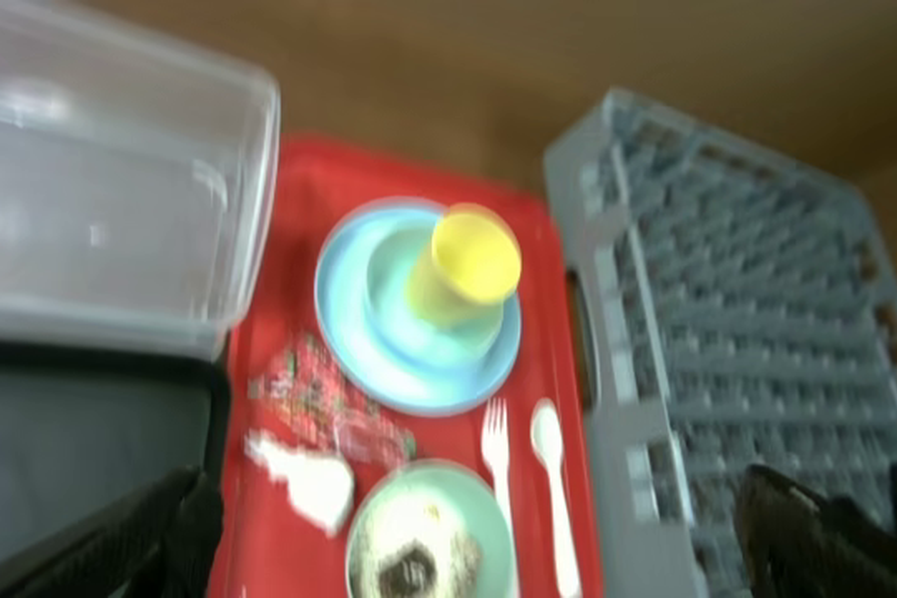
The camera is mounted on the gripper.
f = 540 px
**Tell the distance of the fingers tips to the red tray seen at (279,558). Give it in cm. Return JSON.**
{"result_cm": 31.0}

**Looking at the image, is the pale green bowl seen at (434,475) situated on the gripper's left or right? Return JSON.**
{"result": "left"}

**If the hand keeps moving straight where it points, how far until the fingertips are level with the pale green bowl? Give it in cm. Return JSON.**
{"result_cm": 22.0}

